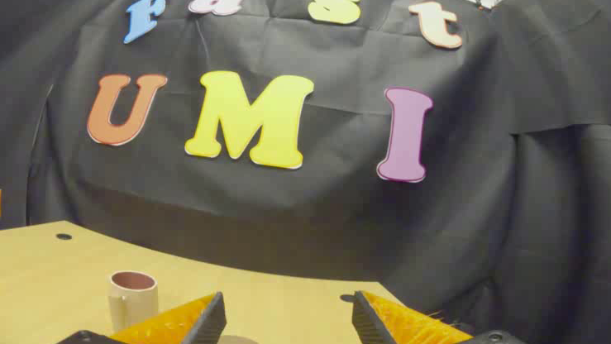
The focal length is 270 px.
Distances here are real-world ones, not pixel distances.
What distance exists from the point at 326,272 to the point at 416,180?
1.352ft

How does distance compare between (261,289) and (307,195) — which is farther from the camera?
(307,195)

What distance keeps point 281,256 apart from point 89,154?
2.682 ft

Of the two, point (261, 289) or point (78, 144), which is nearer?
point (261, 289)

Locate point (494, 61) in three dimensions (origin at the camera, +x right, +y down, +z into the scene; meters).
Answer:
(0.732, -0.484, 0.738)

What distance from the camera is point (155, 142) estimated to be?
2.485ft

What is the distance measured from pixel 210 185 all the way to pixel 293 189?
0.248 meters

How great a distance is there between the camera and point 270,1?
0.832 m

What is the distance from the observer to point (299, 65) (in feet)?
2.609

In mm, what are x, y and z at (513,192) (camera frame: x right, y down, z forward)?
(704, 72, 683)

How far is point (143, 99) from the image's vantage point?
77.2 centimetres

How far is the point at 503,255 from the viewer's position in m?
0.640

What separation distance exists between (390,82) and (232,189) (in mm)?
621

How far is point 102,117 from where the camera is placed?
0.757 metres

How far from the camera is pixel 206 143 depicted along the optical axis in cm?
76.6

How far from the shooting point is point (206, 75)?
0.785m
